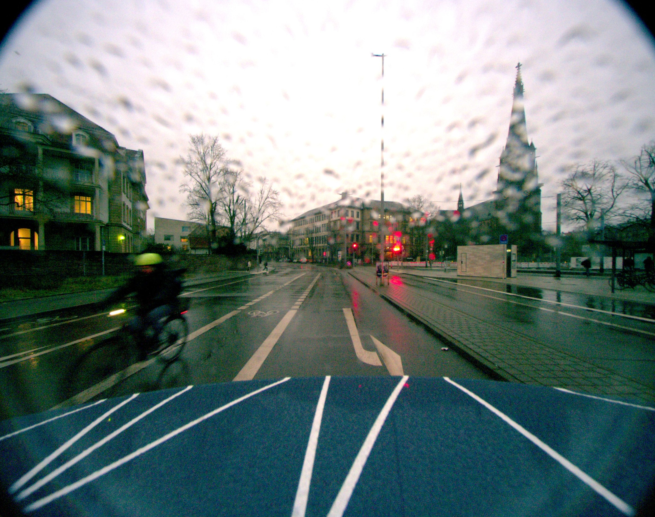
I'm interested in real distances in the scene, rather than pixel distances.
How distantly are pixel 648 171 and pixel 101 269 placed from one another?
78.6 m

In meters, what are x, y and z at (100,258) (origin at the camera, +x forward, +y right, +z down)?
(21.35, -21.15, -0.25)

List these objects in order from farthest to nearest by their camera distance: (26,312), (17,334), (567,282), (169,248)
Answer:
(169,248) → (567,282) → (26,312) → (17,334)

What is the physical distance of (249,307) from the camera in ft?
27.9

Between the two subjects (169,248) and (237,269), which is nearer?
(169,248)

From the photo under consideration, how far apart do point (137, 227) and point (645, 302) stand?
5710cm

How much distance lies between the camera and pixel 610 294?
436 inches

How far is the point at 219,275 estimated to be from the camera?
24674mm

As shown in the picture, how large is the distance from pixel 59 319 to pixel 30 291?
232 inches

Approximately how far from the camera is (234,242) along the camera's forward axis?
32.8 meters

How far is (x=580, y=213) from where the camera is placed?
41902mm

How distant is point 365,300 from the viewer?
9.29m

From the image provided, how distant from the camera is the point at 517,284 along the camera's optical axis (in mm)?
14998

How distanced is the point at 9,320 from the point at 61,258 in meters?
19.0

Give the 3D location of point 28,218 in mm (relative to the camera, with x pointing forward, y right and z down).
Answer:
(24987, -32613, -4600)

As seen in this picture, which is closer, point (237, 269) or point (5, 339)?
point (5, 339)

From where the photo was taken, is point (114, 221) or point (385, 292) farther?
point (114, 221)

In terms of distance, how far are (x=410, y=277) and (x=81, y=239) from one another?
133 ft

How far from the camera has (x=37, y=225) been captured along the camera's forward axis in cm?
2725

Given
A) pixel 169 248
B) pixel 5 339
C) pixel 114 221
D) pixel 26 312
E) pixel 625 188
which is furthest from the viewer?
pixel 625 188

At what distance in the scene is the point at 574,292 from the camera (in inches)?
456

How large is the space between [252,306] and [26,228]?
37.7 metres

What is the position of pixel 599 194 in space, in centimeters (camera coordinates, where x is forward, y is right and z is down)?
(4350, 5115, -1259)
